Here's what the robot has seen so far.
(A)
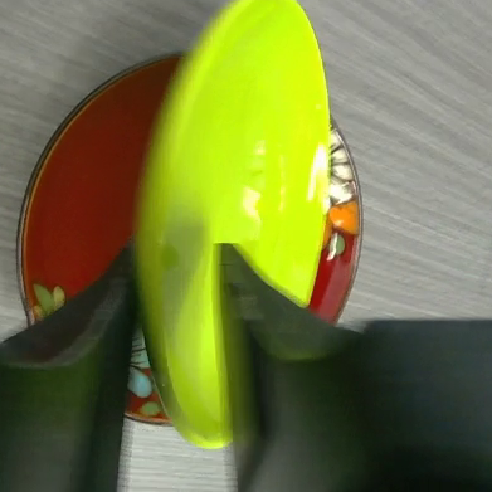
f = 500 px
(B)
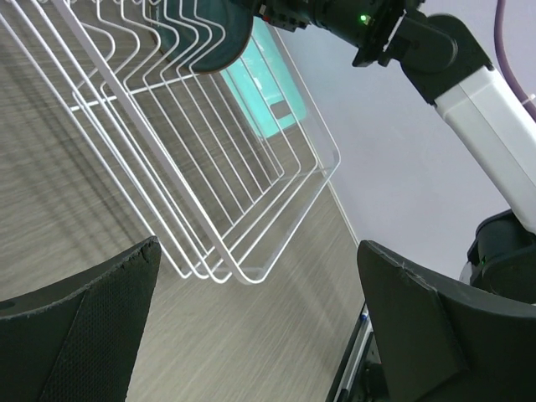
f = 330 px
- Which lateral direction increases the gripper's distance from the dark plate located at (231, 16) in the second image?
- Right
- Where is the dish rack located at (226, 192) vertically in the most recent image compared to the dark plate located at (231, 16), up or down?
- Down
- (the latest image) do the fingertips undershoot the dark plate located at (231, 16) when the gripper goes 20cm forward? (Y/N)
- Y
